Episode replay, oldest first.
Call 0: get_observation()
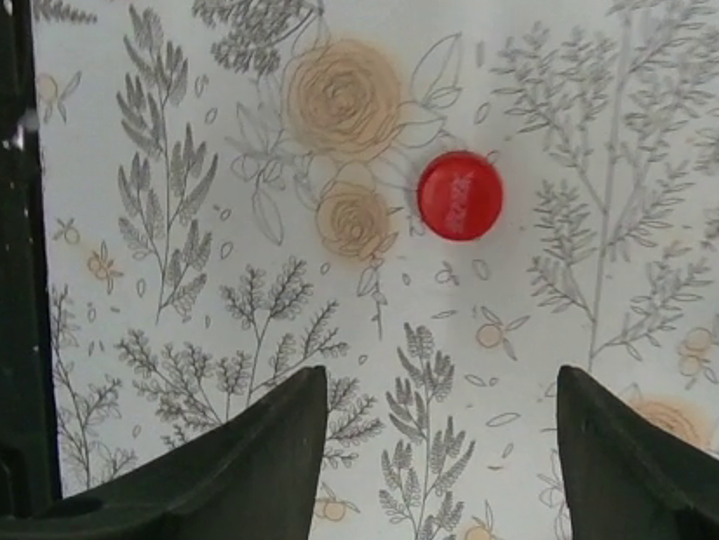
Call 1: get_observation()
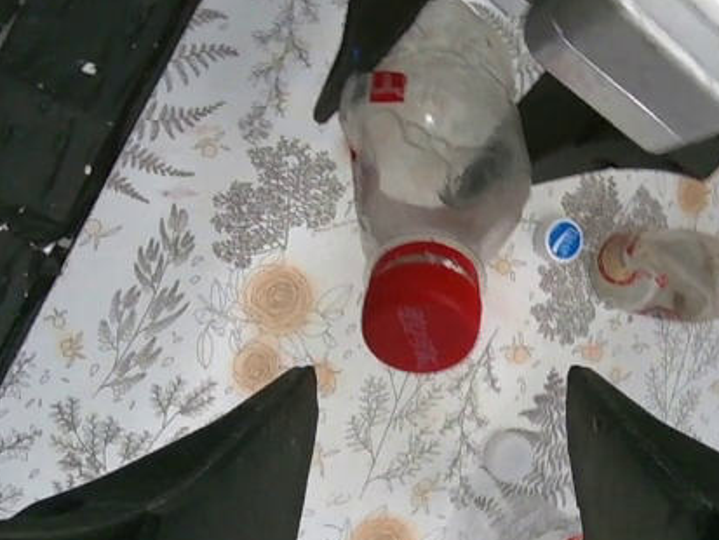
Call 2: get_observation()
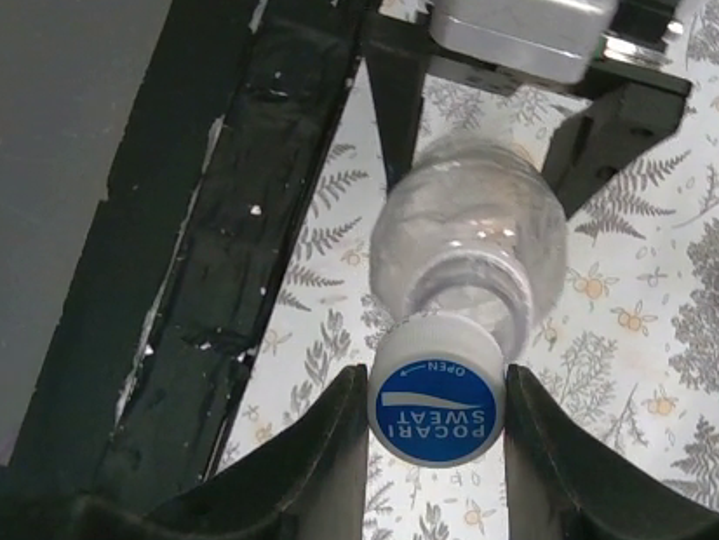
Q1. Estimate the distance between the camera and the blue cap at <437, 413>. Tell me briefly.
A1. It's roughly 13 centimetres from the lens.

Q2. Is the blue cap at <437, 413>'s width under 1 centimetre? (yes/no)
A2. No

